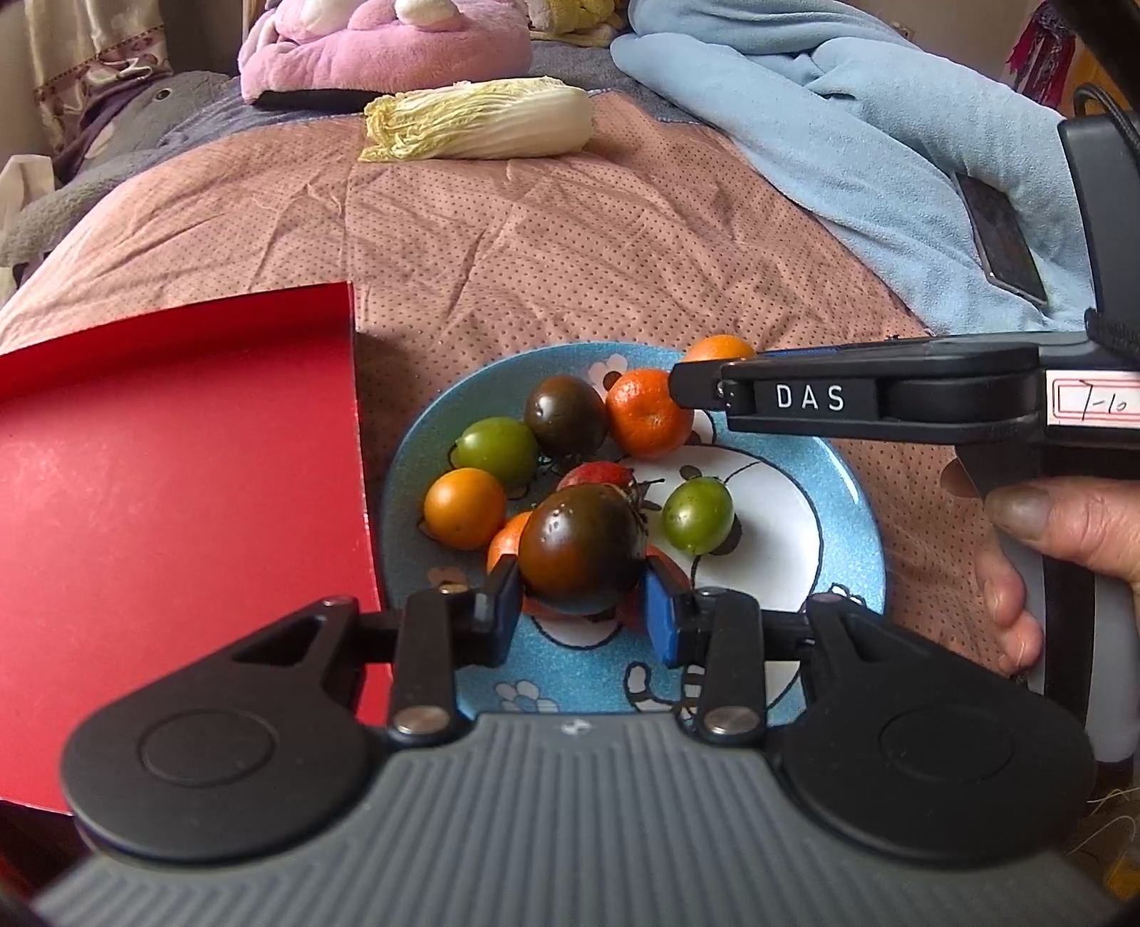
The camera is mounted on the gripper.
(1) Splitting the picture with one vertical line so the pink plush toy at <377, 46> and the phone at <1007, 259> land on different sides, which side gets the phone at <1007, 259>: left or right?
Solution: Right.
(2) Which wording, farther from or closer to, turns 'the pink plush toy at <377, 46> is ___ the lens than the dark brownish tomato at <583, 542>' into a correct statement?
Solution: Farther from.
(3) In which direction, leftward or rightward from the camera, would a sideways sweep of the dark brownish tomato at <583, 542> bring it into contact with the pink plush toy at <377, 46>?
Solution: Leftward.
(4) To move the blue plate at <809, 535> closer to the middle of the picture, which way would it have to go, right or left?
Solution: Left.
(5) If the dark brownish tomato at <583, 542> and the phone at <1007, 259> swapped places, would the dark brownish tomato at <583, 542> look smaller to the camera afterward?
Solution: Yes.
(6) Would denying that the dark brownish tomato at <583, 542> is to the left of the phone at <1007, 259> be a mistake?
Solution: Yes.
